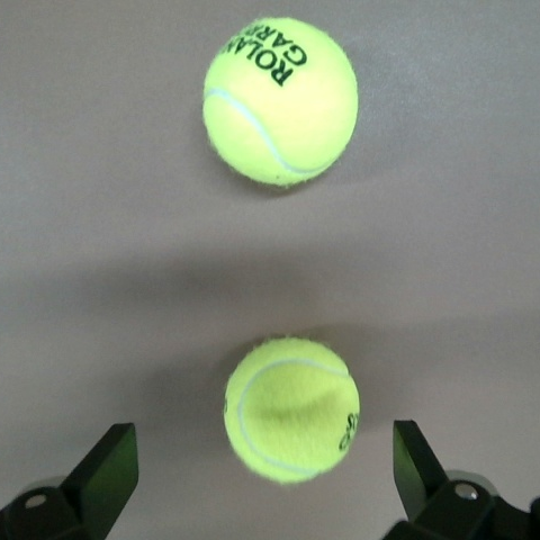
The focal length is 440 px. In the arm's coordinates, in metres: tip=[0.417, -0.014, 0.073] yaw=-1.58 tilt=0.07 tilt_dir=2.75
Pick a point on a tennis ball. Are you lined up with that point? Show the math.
Tennis ball: at (293, 396)
Spot straight below the gripper: (270, 394)
Error right in the picture ~ 0.010 m
Error up in the picture ~ -0.001 m
Picture right, in the arm's axes = (cos(yaw), sin(yaw)) = (cos(-1.58), sin(-1.58)) = (-0.009, -1.000)
Picture up, in the arm's axes = (-sin(yaw), cos(yaw)) = (1.000, -0.009)
Move = error right * picture right + error up * picture up = 0.010 * (-0.009, -1.000) + (-0.001) * (1.000, -0.009) = (-0.001, -0.010) m
Target = tip + move = (0.417, -0.014) + (-0.001, -0.010) = (0.416, -0.024) m
Distance to move = sqrt((-0.001)**2 + (-0.010)**2) = 0.010 m
Lined up (within 0.02 m)? 0.010 < 0.02, so yes
